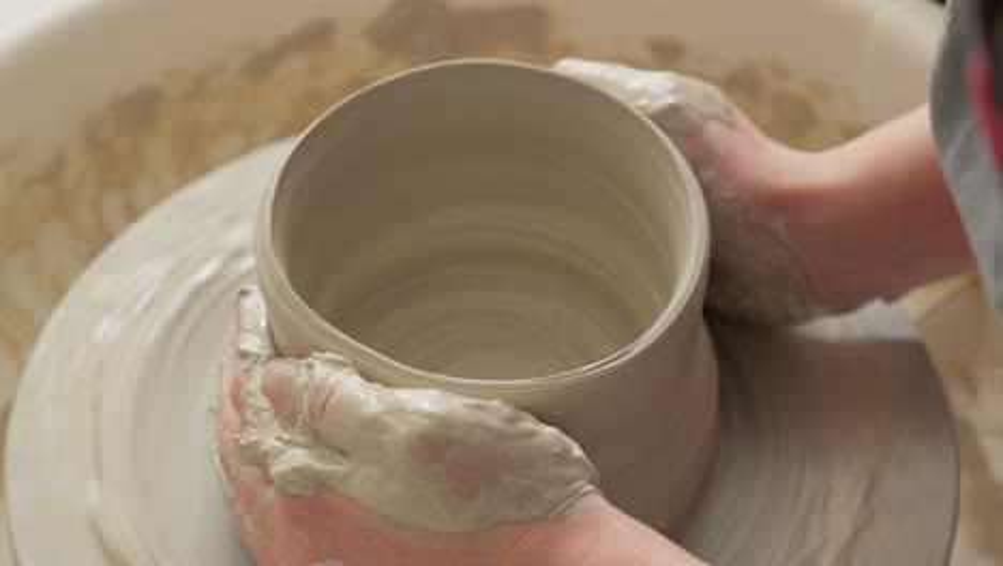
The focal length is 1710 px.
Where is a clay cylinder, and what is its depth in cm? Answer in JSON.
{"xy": [509, 262], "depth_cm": 60.2}
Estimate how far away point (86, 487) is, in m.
0.541
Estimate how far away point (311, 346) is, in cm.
48.4
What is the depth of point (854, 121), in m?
0.703
